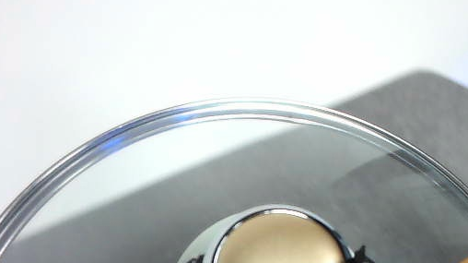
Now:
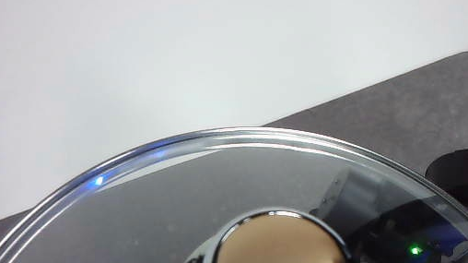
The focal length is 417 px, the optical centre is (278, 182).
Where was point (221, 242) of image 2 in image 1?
moved
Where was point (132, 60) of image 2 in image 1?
[55, 89]
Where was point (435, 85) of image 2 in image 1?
[388, 107]
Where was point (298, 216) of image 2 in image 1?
moved
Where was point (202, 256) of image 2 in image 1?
on the gripper
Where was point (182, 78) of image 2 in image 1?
[117, 107]
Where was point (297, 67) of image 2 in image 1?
[246, 91]
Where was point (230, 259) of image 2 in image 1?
moved
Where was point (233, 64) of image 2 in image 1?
[176, 89]
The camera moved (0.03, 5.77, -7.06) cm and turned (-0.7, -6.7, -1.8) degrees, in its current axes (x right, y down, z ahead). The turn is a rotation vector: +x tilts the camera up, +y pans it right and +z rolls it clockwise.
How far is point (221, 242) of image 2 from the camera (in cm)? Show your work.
Match in image 1: it moved, so can't triangulate
Depth by eye ≈ 11.5 cm
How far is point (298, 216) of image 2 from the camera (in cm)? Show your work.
Match in image 1: it moved, so can't triangulate
Depth by eye ≈ 12.2 cm
